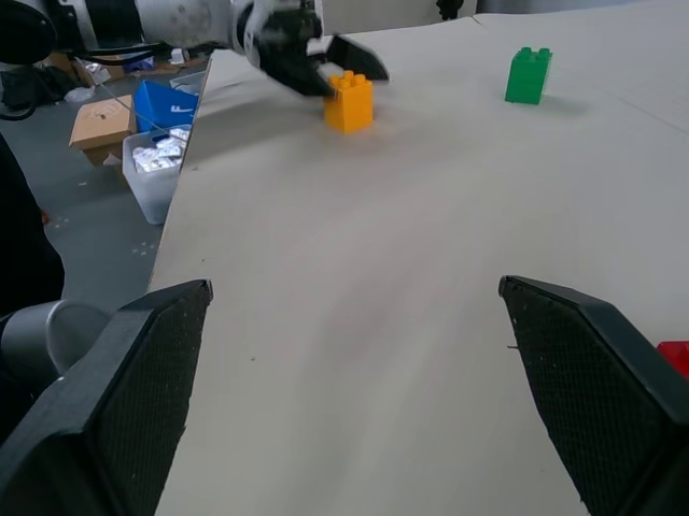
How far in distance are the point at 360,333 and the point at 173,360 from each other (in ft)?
0.414

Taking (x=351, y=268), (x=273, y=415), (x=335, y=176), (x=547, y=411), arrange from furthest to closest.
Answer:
(x=335, y=176)
(x=351, y=268)
(x=273, y=415)
(x=547, y=411)

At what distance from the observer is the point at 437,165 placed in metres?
0.312

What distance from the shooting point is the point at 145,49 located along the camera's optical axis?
0.395 m

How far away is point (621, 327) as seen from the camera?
70 mm

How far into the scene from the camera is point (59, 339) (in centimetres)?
33.4

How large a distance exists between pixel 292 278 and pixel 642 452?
7.25 inches

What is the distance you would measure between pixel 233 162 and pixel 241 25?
13.0 cm

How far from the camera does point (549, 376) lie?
8.2 cm

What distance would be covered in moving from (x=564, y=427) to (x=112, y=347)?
7.9cm

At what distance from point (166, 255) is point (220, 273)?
0.042 m

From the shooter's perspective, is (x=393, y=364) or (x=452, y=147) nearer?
(x=393, y=364)

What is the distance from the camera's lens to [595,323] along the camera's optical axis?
0.232 feet

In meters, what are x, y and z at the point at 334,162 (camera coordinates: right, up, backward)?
(-0.003, 0.072, -0.326)

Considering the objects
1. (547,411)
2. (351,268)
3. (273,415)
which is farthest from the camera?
(351,268)

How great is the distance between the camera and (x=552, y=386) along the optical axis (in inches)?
3.17

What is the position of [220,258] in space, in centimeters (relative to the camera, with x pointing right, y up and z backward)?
(-6.9, -0.1, -25.0)

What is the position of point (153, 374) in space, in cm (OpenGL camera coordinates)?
(-3.1, -2.0, -7.0)

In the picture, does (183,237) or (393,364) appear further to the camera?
(183,237)

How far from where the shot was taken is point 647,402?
58mm

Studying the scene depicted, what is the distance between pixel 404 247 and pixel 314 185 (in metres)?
0.095

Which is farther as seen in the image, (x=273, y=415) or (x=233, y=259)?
(x=233, y=259)

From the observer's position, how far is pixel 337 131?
36.8 centimetres
